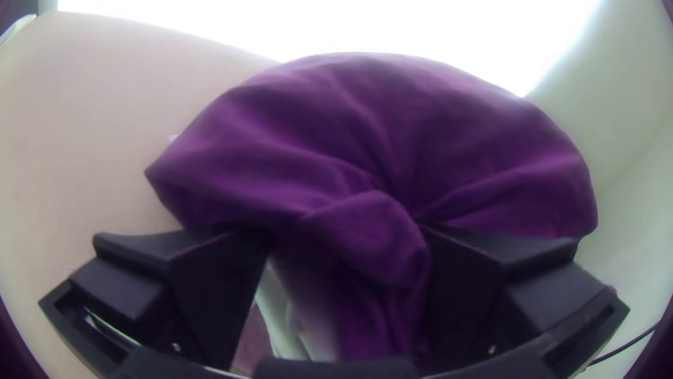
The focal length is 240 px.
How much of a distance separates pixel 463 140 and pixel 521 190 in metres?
0.03

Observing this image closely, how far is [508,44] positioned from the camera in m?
0.41

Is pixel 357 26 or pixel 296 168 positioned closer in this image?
pixel 296 168

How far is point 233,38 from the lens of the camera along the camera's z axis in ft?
1.06

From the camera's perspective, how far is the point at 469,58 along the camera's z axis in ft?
1.54

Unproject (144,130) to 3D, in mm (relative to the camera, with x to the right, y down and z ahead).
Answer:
(-186, -29, 176)

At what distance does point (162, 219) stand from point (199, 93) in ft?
0.49

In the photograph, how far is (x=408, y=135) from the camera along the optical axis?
0.274 feet

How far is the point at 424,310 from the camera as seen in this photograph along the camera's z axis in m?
0.06

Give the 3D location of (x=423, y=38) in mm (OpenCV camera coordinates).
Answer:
(192, -273, 466)

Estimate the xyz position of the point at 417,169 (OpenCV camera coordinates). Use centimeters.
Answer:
(2.9, 0.3, 8.3)

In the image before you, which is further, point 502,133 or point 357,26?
point 357,26

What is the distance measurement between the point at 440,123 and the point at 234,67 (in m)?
0.28

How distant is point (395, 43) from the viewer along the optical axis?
1.598 feet

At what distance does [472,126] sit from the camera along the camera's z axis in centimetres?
8.1

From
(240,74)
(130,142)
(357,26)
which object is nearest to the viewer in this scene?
(130,142)

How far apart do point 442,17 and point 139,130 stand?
1.846 feet

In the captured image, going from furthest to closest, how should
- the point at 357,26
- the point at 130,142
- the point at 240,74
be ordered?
the point at 357,26, the point at 240,74, the point at 130,142

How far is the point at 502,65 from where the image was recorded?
45.3 cm

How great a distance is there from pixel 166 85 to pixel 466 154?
294 mm

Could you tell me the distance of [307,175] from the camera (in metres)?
0.07

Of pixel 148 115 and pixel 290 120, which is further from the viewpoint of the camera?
pixel 148 115

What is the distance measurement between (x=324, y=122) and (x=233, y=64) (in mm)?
266
